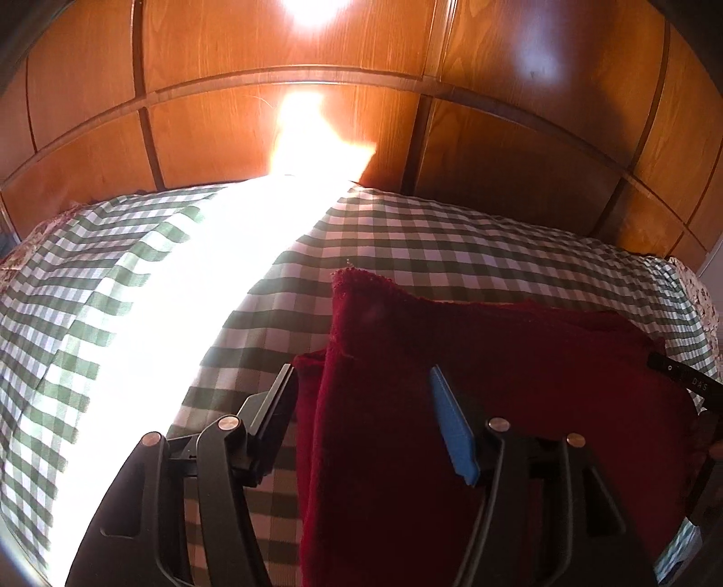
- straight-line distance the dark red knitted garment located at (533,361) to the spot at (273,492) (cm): 17.7
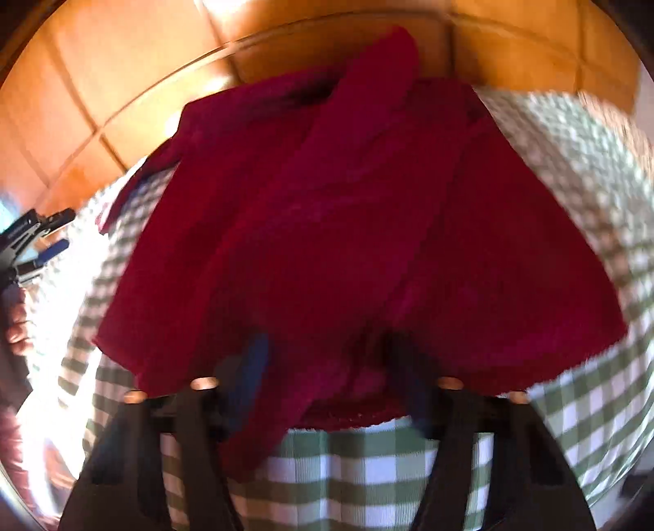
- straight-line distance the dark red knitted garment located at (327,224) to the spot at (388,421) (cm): 11.9
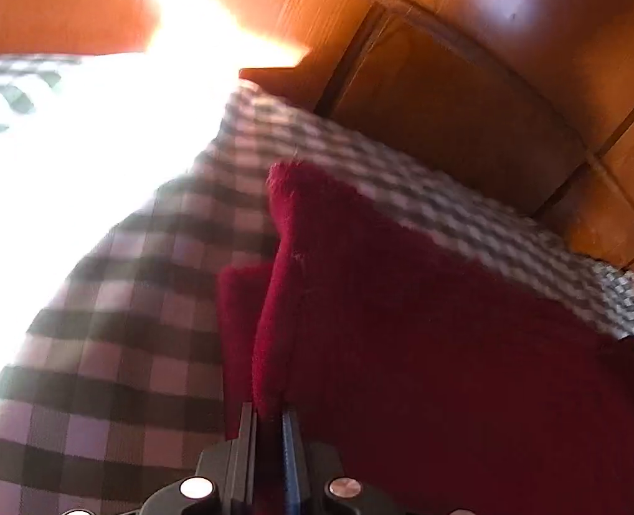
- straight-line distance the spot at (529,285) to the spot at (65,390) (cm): 37.5
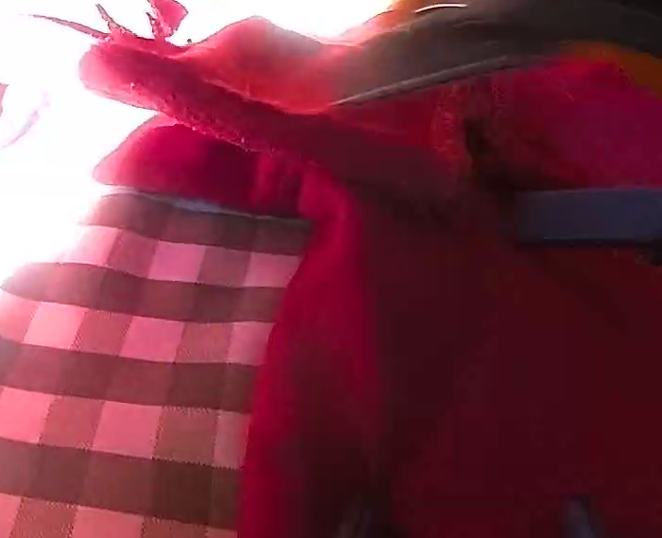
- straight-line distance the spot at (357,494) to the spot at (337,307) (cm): 4.9
